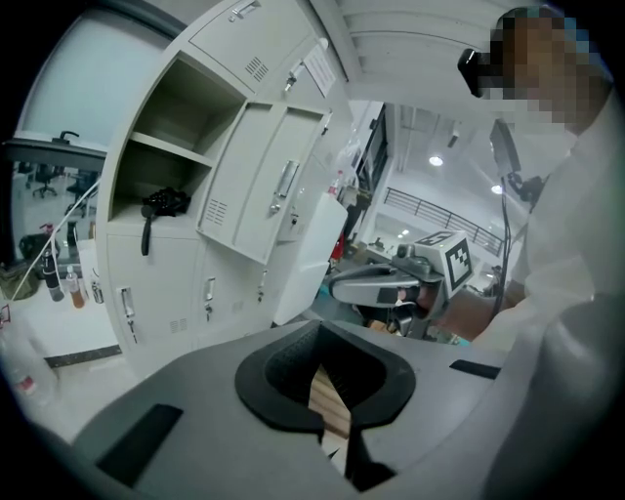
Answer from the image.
measured depth of the point at 187,230 - 0.35 m
depth of the point at 224,277 - 0.53 m
depth order the point at 223,312 vs the point at 185,201 - farther - the point at 223,312
